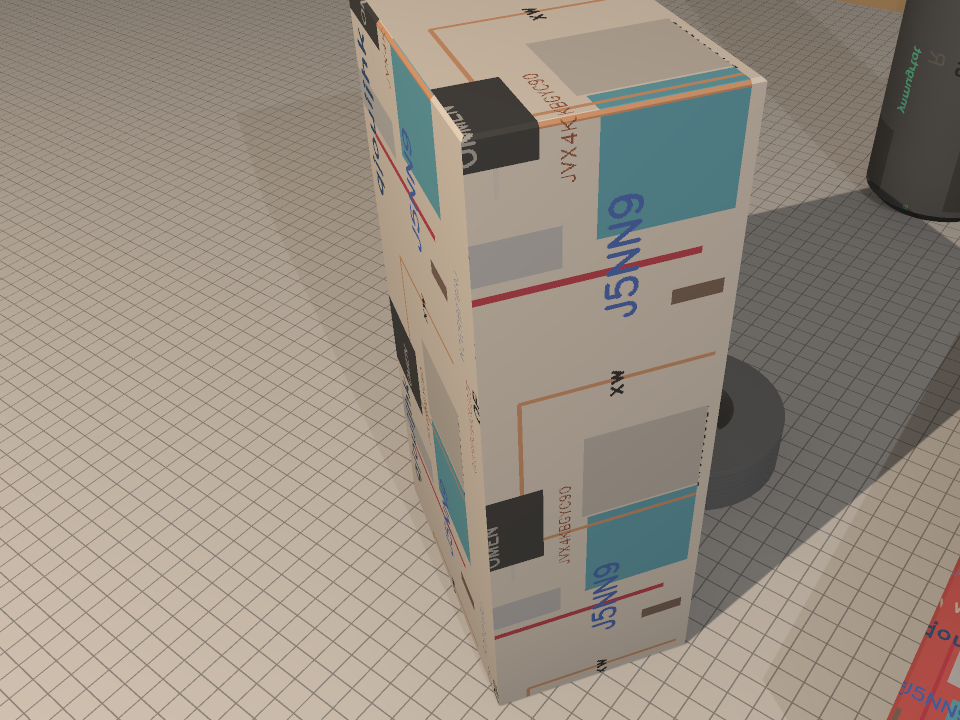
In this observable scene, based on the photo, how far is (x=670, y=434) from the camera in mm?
234

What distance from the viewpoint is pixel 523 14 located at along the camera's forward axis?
8.30 inches

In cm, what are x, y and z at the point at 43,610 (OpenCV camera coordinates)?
(-14.3, 8.2, 31.8)

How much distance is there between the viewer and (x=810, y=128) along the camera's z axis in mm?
550

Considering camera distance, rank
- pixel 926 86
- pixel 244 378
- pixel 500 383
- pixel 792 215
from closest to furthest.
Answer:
pixel 500 383, pixel 244 378, pixel 926 86, pixel 792 215

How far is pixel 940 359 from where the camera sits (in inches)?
15.44

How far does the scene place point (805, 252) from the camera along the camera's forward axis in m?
0.455

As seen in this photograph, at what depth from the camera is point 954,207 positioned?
0.457 m

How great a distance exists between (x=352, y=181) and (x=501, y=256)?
14.15 inches

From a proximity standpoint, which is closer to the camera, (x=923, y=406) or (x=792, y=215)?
(x=923, y=406)

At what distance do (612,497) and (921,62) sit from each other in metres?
0.299

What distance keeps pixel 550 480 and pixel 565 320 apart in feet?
0.154

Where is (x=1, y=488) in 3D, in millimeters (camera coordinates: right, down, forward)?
(-179, 48, 362)

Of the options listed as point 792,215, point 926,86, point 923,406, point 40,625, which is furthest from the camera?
point 792,215

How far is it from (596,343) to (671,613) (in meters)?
0.113

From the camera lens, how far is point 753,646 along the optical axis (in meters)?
0.295

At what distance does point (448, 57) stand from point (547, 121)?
3.5cm

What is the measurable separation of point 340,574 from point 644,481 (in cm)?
12.7

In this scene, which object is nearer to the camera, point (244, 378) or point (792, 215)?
point (244, 378)

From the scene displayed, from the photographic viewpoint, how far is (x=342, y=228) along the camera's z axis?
0.492 m

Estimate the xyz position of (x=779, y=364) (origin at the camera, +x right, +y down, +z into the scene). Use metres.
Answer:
(0.122, 0.002, 0.395)

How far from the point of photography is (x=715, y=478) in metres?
0.327

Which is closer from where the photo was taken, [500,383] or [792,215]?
[500,383]
